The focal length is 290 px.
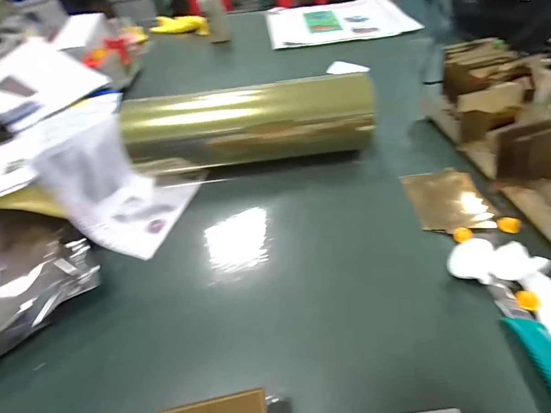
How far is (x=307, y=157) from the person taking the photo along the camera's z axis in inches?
19.50

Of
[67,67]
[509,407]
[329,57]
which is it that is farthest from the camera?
[329,57]

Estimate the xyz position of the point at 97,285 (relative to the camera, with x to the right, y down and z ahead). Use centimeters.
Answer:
(-21.5, 9.5, 36.7)

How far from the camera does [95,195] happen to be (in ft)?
1.450

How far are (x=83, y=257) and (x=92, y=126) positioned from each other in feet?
0.681

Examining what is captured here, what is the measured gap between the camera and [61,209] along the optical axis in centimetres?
40.3

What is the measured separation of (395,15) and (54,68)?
82.0 cm

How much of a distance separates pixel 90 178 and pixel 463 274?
51.8 cm

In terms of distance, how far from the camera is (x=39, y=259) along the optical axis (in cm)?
38.1

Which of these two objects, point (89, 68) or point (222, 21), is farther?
point (222, 21)

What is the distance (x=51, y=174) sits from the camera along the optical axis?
39.1cm

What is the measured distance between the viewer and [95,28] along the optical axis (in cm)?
75.0

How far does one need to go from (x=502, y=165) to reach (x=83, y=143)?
0.582 metres

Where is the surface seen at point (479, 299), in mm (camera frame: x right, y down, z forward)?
(238, 108, 322)

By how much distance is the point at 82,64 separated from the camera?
1.961 feet

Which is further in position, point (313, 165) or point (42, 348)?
point (313, 165)

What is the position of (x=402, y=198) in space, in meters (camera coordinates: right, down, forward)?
(0.195, -0.012, 0.430)

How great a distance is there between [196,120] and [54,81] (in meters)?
0.347

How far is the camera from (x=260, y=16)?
2.721ft

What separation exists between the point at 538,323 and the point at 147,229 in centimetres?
49.4

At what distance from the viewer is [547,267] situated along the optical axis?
316 mm

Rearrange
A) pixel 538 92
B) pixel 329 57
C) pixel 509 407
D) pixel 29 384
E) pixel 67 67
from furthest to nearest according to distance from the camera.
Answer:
pixel 329 57 > pixel 67 67 > pixel 538 92 > pixel 29 384 > pixel 509 407
